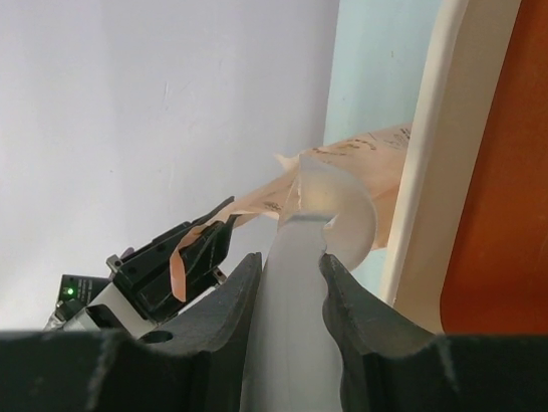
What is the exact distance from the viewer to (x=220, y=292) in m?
0.101

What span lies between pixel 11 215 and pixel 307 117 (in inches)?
25.89

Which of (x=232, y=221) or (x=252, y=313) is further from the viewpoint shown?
(x=232, y=221)

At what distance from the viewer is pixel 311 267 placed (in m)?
0.134

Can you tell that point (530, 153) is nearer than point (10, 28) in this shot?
Yes

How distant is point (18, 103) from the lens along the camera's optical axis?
2.488 ft

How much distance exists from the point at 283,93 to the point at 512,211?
0.661m

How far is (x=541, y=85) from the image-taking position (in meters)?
0.229

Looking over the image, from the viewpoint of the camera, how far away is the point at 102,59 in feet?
2.503

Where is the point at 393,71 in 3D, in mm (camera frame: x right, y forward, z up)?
(173, 558, 193)

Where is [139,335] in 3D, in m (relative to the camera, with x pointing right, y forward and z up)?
(-0.122, 0.358, -0.117)

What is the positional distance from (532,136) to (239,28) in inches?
26.49

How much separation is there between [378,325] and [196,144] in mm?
820

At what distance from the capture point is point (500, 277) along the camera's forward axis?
283mm

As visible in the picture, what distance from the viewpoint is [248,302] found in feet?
0.321

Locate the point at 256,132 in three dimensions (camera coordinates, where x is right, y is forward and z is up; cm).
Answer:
(-3.8, 87.8, 16.3)

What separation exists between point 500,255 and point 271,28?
682 millimetres

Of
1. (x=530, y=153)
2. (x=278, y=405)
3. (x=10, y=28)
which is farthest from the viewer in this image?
(x=10, y=28)

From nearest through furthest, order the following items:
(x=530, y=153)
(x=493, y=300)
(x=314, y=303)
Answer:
(x=314, y=303)
(x=530, y=153)
(x=493, y=300)

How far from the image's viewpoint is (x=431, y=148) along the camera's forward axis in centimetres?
21.7

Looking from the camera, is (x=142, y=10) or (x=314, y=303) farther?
(x=142, y=10)

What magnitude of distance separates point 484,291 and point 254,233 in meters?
0.722

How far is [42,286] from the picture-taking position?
2.972 ft
